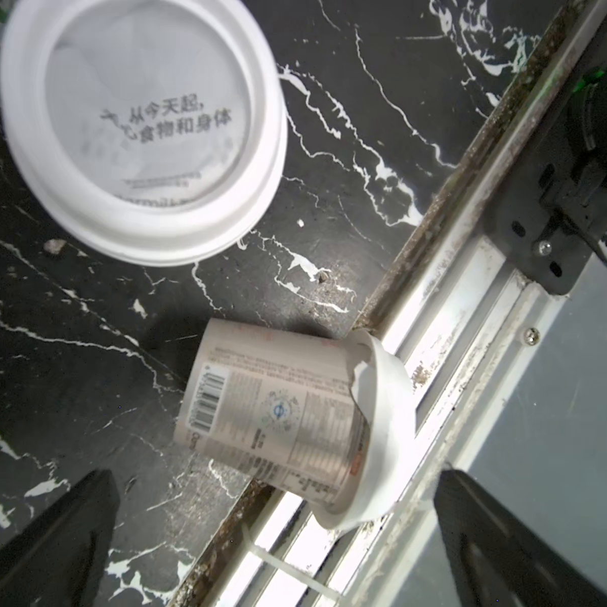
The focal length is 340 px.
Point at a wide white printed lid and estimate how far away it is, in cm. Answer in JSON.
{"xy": [142, 95], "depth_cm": 8.8}
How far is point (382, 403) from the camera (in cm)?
11.7
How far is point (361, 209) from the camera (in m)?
0.179
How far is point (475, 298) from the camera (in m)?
0.198
